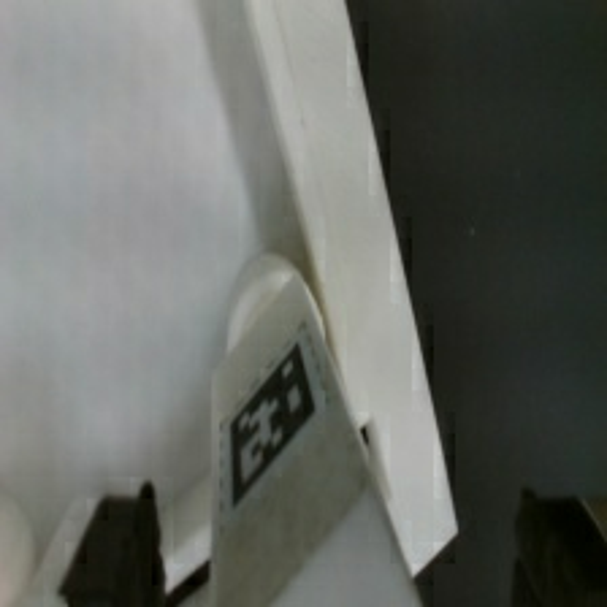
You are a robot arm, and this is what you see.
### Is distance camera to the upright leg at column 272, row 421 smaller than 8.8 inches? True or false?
True

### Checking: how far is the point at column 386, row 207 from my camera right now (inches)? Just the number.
5.7

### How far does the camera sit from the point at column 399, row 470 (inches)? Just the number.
6.1

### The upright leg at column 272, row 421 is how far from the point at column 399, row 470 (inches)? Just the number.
2.9

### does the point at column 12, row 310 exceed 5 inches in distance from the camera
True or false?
True

